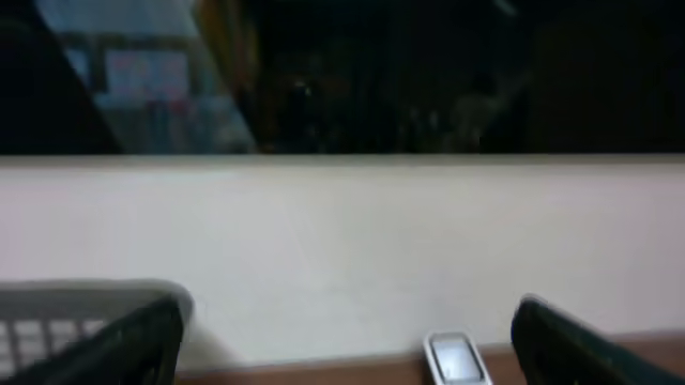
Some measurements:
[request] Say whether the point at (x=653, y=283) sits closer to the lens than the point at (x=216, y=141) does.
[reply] no
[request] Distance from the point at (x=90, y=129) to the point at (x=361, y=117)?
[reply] roughly 0.40 metres
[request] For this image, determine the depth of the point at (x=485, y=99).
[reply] roughly 0.56 metres
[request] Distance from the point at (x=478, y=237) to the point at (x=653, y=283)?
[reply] roughly 0.40 metres
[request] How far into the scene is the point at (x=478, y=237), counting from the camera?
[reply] roughly 0.61 metres
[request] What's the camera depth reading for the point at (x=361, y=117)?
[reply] roughly 0.54 metres
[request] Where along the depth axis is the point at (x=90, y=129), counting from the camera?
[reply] roughly 0.50 metres
